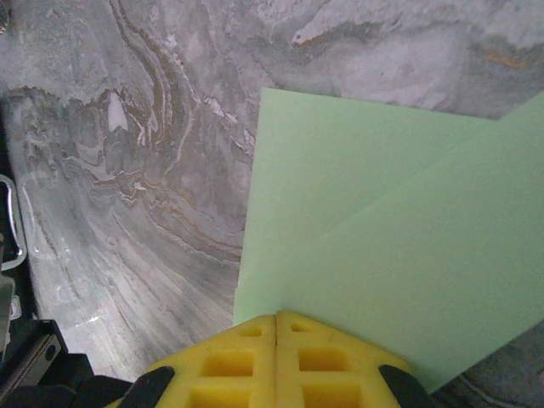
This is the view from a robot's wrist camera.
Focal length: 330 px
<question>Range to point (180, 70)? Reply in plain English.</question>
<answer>Point (180, 70) sits 113 mm from the camera.</answer>
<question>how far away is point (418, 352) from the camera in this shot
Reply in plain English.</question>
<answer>The camera sees point (418, 352) at a depth of 67 mm.</answer>
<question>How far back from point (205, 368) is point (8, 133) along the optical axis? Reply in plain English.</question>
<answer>Measured from the camera, point (8, 133) sits behind point (205, 368) by 284 mm.</answer>
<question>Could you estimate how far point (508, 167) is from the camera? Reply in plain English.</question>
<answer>Point (508, 167) lies at roughly 53 mm from the camera.</answer>
